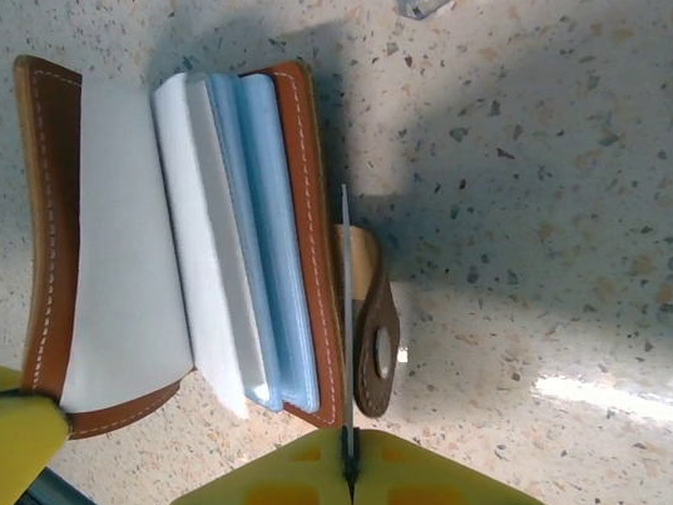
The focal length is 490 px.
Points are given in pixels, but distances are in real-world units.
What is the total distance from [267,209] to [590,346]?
0.273 ft

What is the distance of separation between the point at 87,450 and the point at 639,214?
1.100 feet

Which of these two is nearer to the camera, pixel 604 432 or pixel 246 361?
pixel 604 432

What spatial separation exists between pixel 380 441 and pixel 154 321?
8.1 centimetres

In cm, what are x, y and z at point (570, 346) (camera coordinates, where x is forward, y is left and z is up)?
(11.0, -5.4, -2.2)

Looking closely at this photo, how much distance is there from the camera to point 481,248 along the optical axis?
11.8cm

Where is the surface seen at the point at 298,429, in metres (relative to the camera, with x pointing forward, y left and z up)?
(0.176, 0.014, -0.064)

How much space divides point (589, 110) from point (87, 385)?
0.453ft

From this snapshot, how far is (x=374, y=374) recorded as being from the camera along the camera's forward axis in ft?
0.406

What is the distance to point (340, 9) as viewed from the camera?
126 millimetres

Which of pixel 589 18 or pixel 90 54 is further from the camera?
pixel 90 54

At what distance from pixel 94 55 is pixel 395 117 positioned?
0.137m

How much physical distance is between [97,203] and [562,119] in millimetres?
107

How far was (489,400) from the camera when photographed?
12.7cm

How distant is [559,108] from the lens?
0.101 m

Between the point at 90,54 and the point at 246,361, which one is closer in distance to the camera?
the point at 246,361

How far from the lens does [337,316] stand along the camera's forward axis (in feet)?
0.403

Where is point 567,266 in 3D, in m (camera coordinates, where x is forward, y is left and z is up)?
(0.107, -0.051, -0.003)

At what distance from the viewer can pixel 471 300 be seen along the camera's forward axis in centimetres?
12.3

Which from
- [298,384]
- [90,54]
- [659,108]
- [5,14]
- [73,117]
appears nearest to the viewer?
[659,108]

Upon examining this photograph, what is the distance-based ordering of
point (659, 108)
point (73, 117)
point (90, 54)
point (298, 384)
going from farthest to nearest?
point (90, 54) → point (298, 384) → point (73, 117) → point (659, 108)

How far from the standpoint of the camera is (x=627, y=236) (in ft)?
0.323

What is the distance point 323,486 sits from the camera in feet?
0.221
